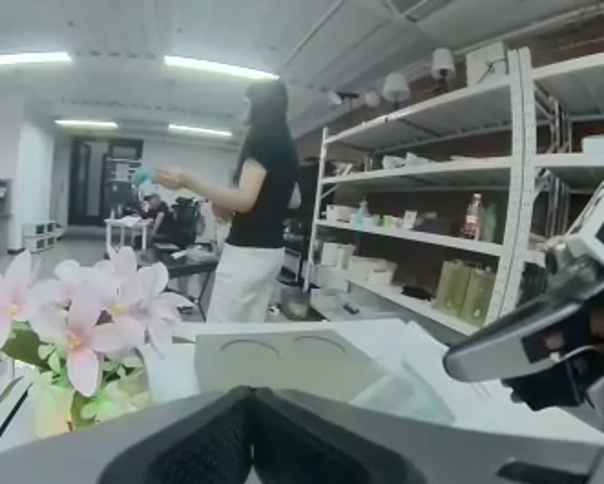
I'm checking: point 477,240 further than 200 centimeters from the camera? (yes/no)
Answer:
No
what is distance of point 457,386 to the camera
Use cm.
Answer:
42.8 centimeters
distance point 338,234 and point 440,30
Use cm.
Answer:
218.1 centimeters
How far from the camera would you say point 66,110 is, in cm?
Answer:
360.8 centimeters
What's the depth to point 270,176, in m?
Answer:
1.039 meters
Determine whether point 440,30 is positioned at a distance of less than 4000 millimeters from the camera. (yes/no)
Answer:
Yes
